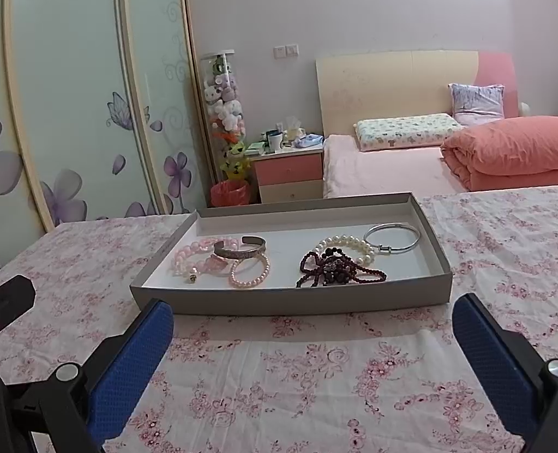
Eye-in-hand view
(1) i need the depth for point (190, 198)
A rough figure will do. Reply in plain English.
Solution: Point (190, 198) appears at a camera distance of 2.2 meters.
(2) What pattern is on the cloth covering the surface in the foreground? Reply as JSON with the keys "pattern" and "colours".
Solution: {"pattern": "floral", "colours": ["white", "pink", "red"]}
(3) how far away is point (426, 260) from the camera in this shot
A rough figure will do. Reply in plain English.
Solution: Along the camera's viewing axis, point (426, 260) is 0.3 meters out.
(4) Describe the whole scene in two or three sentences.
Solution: A shallow grey-rimmed tray holding bracelets and beaded jewellery sits on a cloth-covered surface, with two dark gripper fingers with blue pads at the edges of the view. Behind it is a bedroom with a bed in pink bedding, a small bedside cabinet and a hanging column of soft toys. Pale sliding doors decorated with purple flowers stand on the left.
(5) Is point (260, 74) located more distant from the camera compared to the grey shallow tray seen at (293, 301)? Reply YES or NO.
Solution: YES
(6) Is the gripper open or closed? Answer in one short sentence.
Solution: The gripper is open.
